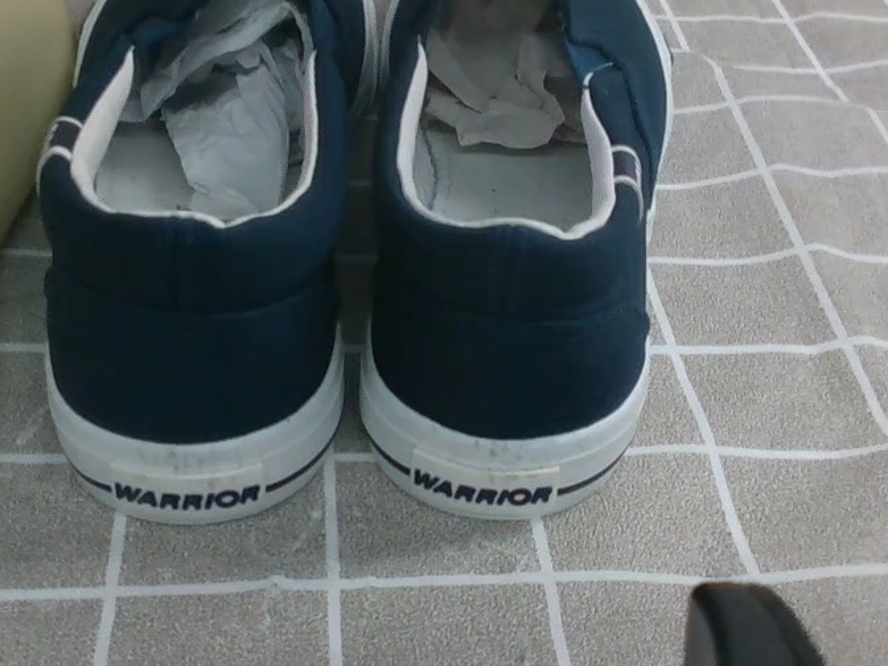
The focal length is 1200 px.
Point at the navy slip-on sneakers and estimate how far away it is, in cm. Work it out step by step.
Pixel: (189, 332)
Edge pixels: (39, 193), (339, 220)
Size in pixels = √((339 − 39)² + (220 − 193)²) = 301 px
Physical size ≈ 6.2 cm
Depth = focal length × physical size ÷ size in pixels = 1200 × 6.2 ÷ 301 = 24.7 cm
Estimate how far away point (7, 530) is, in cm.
27.2
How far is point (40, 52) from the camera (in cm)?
37.1
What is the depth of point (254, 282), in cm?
23.5
